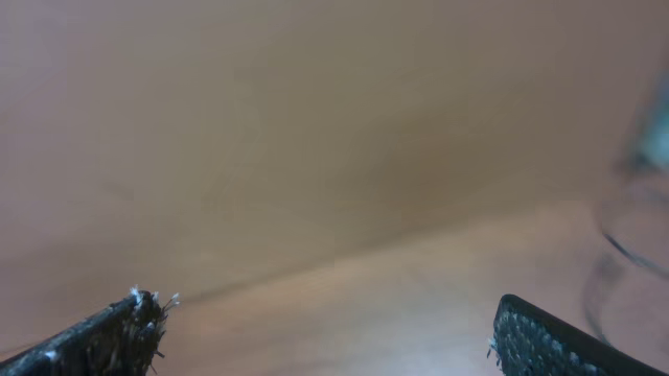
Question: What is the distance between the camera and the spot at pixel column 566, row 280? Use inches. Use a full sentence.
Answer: Seen from the camera, the spot at pixel column 566, row 280 lies at a depth of 18.5 inches.

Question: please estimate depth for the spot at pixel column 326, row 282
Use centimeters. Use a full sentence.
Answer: The z-distance from the camera to the spot at pixel column 326, row 282 is 59.3 centimeters.

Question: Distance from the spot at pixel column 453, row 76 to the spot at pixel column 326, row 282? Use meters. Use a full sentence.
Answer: Measured point to point, the spot at pixel column 326, row 282 and the spot at pixel column 453, row 76 are 0.391 meters apart.

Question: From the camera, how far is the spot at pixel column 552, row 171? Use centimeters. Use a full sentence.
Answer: Measured from the camera, the spot at pixel column 552, row 171 is 49.5 centimeters away.

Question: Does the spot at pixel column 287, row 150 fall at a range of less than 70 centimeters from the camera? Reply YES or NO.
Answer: YES

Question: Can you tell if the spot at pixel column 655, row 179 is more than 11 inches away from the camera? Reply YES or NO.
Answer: YES

